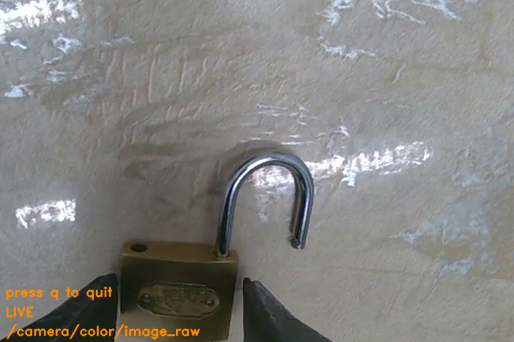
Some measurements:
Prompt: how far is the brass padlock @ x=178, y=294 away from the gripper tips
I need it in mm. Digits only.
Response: 6

